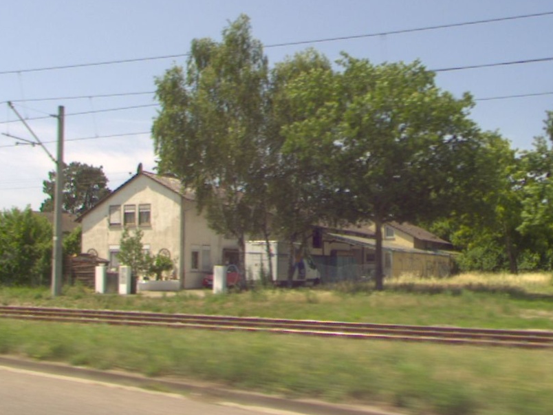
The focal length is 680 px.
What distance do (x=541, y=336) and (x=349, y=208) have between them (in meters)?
17.1

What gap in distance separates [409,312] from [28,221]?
2439 centimetres

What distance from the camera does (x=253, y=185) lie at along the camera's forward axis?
31.3 meters

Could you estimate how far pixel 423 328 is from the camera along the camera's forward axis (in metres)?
17.7

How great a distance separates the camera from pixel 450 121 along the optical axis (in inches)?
1218

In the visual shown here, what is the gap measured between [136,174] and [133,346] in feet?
119

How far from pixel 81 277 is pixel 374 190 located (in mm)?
16386

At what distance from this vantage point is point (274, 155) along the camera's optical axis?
31001 millimetres

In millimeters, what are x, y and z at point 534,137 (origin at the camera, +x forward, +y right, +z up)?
(36730, 14236, 3730)

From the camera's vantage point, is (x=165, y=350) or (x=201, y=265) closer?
(x=165, y=350)

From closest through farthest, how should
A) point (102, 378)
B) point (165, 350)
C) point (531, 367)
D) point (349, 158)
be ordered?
point (531, 367), point (102, 378), point (165, 350), point (349, 158)

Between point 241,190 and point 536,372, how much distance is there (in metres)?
25.6

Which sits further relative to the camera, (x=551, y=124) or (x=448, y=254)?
(x=448, y=254)

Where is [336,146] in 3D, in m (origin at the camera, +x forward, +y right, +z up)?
(30.42, 2.74, 2.59)

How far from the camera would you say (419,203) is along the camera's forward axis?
103ft

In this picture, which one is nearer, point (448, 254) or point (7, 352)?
point (7, 352)

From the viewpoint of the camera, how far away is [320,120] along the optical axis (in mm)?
28586

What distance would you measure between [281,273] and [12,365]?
29.6m

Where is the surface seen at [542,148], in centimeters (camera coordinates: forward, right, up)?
(3638, 1459, 313)

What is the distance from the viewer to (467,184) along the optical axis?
30.1 meters

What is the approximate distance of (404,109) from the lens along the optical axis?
91.7ft

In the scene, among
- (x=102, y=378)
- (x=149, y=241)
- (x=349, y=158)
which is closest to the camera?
(x=102, y=378)

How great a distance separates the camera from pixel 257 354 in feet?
26.9
